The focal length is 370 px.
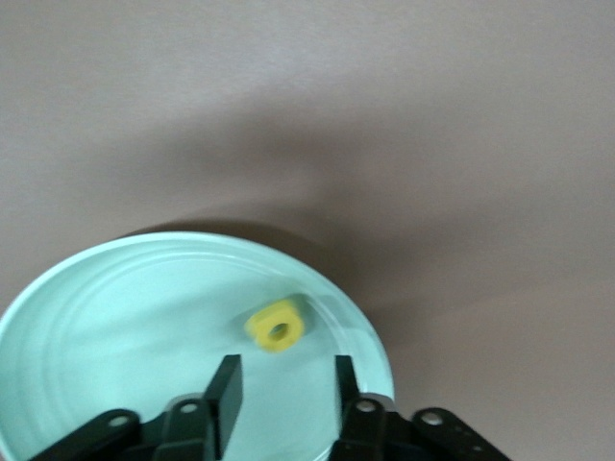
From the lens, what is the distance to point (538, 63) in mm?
163

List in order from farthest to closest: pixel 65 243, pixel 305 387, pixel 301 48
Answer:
pixel 305 387 > pixel 65 243 > pixel 301 48

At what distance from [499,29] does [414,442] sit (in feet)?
0.539

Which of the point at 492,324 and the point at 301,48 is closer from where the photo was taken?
the point at 301,48

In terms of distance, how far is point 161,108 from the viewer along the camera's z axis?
0.159 meters

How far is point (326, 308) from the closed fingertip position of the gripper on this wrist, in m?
0.034

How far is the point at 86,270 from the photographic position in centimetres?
16.4

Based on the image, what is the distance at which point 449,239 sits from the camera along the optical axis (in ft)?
0.617

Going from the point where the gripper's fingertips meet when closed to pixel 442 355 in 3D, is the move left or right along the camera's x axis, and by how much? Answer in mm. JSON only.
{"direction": "right", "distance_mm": 86}

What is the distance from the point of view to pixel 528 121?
0.171m

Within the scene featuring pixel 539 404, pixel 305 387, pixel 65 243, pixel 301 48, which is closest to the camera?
pixel 301 48

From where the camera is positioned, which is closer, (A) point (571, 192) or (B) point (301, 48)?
(B) point (301, 48)

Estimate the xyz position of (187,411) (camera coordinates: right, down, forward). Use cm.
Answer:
(-3.8, 5.5, 11.4)

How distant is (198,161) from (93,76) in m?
0.054

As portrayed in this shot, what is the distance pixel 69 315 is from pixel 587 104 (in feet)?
0.864

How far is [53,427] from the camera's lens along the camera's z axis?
0.194 m

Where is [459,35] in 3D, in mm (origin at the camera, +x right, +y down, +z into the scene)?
(64, -85, 157)

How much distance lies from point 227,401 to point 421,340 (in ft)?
0.383

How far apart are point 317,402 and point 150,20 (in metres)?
0.202

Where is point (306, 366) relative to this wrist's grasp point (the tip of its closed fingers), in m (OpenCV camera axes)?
(0.008, 0.008, 0.035)

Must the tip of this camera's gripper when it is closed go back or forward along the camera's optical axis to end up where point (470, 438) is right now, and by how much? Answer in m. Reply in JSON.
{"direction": "back", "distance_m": 0.066}

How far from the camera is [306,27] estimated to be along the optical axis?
153 millimetres

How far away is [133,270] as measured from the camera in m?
0.173

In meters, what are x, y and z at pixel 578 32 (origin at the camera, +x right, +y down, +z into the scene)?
(0.116, -0.088, 0.160)

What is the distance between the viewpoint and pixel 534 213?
0.187 metres

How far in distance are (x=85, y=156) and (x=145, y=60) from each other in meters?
0.050

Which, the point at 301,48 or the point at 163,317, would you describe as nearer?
the point at 301,48
